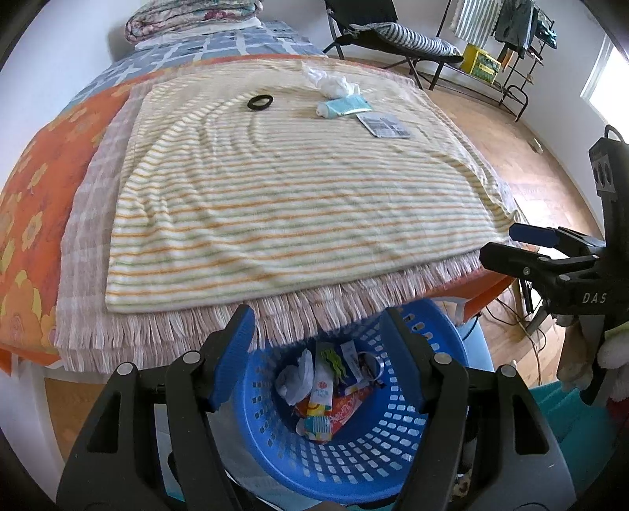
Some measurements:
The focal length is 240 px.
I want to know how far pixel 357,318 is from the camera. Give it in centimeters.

Roughly 17.9 cm from the viewpoint.

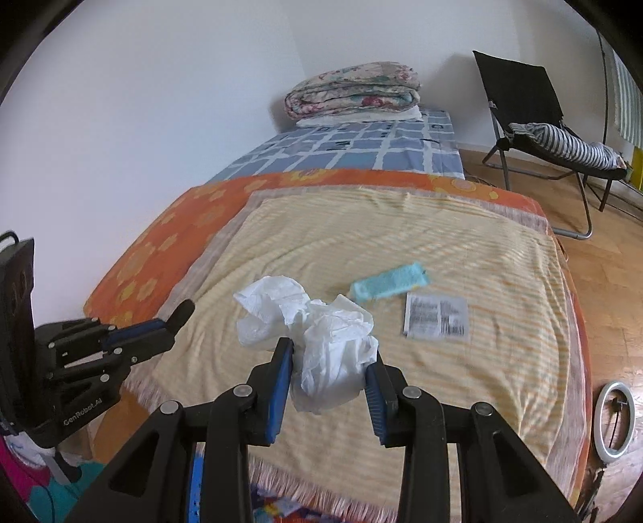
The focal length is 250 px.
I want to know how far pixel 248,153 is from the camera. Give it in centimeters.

Roughly 111.6 cm from the viewpoint.

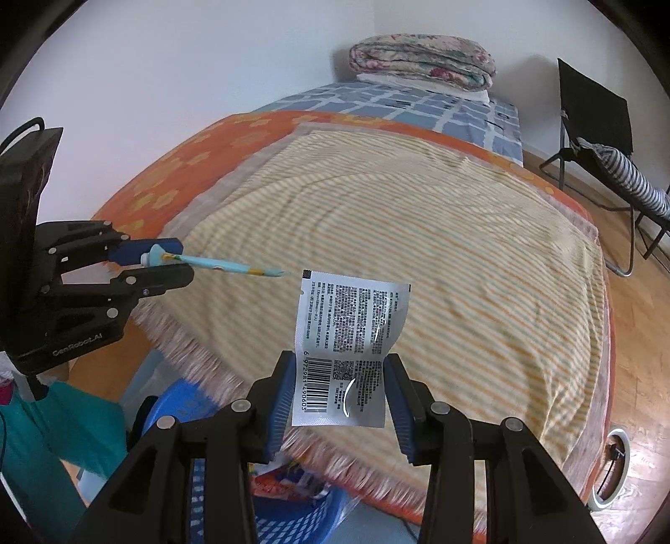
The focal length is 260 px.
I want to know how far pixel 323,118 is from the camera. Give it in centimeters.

Roughly 56.5 cm from the viewpoint.

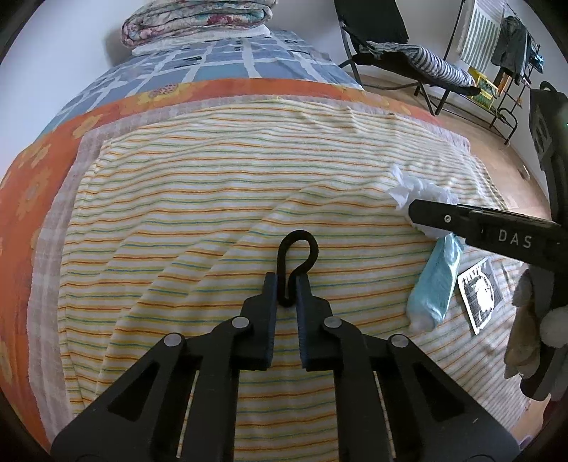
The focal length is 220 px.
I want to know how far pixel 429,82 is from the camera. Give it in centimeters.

Roughly 60.8 cm from the viewpoint.

